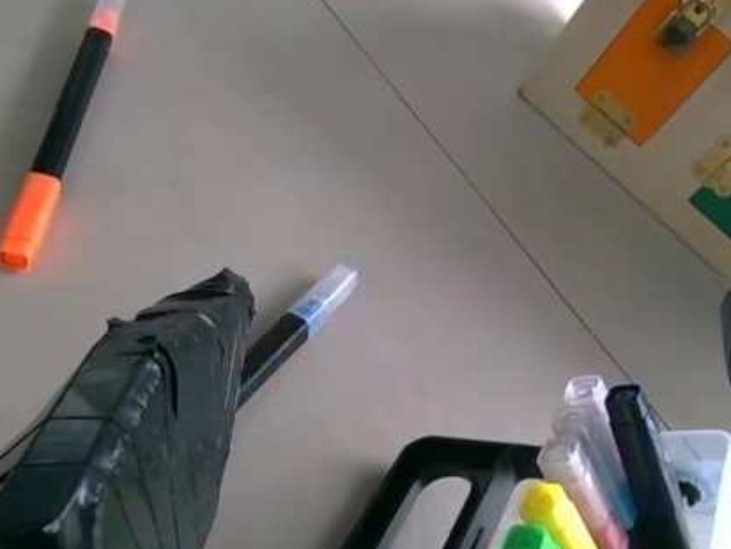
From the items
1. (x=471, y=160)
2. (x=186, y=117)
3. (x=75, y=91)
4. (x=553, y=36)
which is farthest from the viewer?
(x=553, y=36)

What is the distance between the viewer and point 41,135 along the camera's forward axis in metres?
0.250

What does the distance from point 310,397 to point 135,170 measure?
0.104 m

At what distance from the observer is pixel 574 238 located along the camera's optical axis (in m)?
0.335

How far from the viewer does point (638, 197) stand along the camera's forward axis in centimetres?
37.1

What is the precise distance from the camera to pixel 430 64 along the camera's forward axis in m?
0.370

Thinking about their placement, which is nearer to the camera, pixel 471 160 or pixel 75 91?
pixel 75 91

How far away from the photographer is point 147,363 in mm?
72

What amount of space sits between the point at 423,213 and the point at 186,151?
102 millimetres

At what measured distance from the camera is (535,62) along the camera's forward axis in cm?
41.3

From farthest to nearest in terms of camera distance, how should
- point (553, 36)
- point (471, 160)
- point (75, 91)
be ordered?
1. point (553, 36)
2. point (471, 160)
3. point (75, 91)

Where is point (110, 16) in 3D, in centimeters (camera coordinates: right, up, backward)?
(-9.8, 10.0, -27.2)

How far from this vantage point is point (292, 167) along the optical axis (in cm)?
28.8

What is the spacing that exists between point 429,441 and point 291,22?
0.729ft

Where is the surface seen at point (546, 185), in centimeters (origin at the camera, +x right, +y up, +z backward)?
(9.2, 4.6, -35.1)

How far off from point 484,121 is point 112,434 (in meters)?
0.322

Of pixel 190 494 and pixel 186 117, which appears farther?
pixel 186 117

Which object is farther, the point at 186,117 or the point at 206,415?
the point at 186,117

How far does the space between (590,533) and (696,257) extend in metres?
0.272

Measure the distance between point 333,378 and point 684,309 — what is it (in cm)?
19.5

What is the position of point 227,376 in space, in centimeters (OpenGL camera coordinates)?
(-1.8, -1.3, -9.3)

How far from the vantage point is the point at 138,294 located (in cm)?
23.0

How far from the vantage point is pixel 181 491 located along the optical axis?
0.076m
